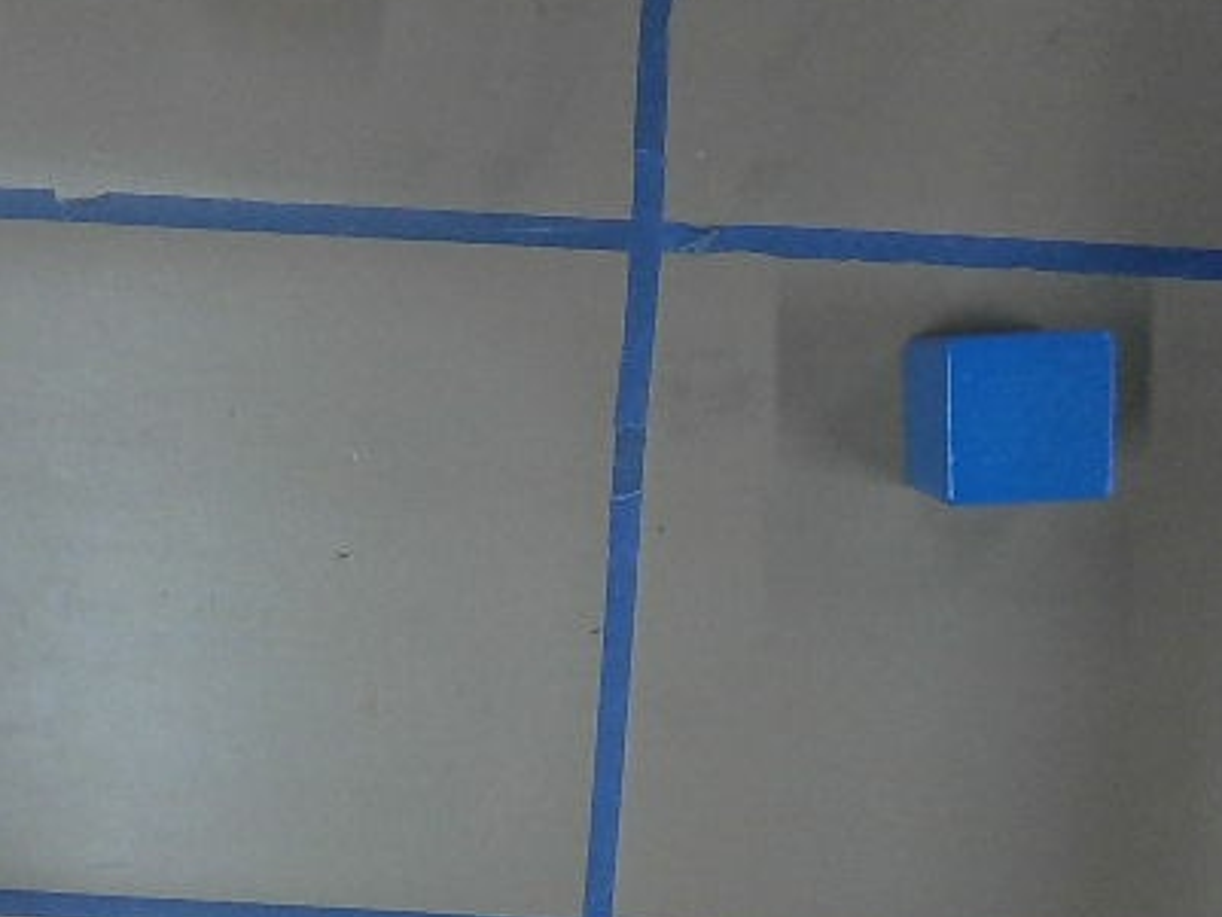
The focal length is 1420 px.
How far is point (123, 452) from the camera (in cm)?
46.5
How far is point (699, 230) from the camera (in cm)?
45.0
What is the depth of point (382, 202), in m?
0.450
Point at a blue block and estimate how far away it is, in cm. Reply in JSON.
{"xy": [1007, 412], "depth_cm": 40.8}
